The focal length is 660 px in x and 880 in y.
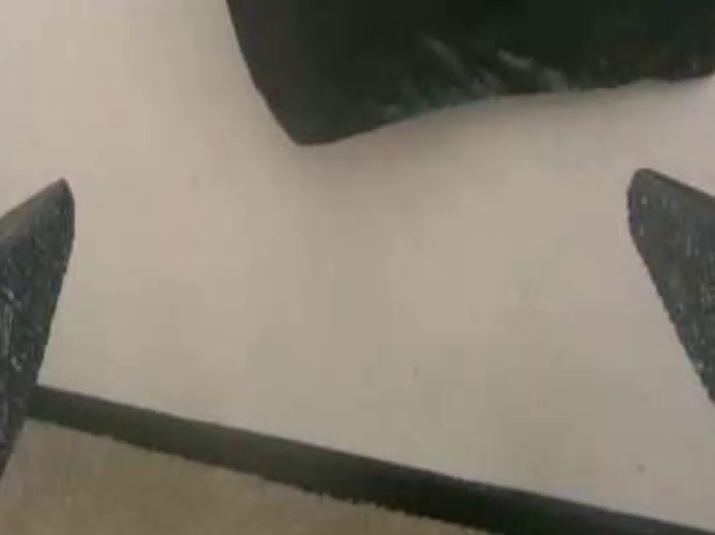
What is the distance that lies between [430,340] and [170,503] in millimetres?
374

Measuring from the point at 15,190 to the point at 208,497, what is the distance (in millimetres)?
347

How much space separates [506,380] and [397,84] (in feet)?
0.894

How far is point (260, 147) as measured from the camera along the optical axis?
0.560 m

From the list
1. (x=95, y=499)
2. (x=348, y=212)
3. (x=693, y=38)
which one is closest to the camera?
(x=693, y=38)

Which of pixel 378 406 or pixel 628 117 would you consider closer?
pixel 628 117

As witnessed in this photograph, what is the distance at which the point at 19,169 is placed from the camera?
2.143ft

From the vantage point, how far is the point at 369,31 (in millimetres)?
424

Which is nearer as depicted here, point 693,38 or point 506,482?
point 693,38

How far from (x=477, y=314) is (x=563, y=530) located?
0.743 feet

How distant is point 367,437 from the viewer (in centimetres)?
73.6

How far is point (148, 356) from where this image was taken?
0.778m

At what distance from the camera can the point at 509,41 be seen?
0.428 meters

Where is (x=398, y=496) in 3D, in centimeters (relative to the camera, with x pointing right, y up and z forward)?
(4.2, -18.5, 75.0)

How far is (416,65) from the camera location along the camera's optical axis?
0.441 m

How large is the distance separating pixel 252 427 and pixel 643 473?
1.345ft

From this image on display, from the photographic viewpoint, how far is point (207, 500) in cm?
79.4

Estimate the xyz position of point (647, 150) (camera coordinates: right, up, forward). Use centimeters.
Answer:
(19.6, 6.1, 46.8)

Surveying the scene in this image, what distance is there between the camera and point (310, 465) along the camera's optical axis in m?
0.776

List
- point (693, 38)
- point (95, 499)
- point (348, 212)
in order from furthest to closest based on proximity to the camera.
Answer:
1. point (95, 499)
2. point (348, 212)
3. point (693, 38)

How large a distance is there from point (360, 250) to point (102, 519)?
17.64 inches

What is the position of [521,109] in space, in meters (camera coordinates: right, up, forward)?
(0.115, 0.085, 0.477)

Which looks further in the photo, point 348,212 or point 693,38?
point 348,212
